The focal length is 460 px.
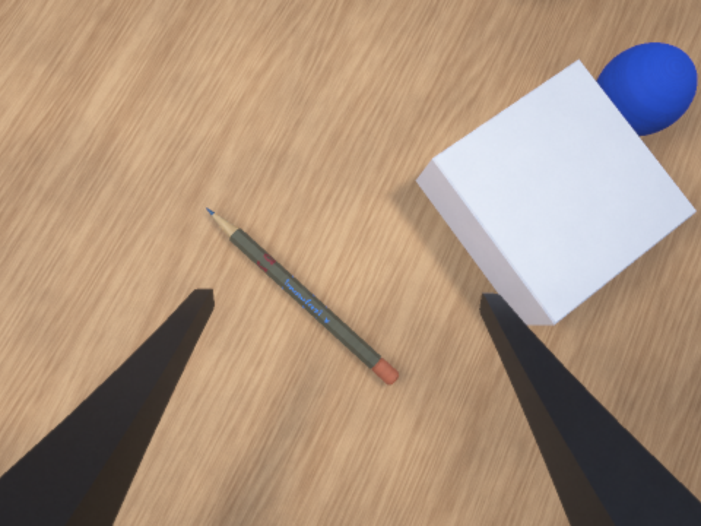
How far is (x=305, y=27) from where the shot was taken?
0.236 metres

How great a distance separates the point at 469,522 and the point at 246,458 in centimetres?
10.5

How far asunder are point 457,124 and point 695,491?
212 mm

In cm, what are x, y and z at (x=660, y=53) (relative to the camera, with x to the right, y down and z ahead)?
(13.9, -9.4, 20.6)

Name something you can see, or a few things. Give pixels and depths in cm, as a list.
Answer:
- box (554, 196): 20.1 cm
- ball (650, 85): 20.6 cm
- pencil (307, 300): 20.9 cm

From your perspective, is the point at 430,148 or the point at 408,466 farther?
the point at 430,148

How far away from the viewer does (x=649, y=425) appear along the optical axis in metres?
0.223

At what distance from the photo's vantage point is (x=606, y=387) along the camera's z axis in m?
0.224

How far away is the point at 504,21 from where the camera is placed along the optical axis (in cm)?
24.7

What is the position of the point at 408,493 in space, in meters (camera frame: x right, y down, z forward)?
(0.026, 0.104, 0.208)

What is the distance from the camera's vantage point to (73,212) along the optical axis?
8.32 inches

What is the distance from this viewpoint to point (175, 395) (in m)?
0.204

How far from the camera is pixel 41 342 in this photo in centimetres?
20.2

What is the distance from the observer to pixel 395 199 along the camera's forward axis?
227mm

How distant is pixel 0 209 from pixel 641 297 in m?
0.309

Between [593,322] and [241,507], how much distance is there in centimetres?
18.7
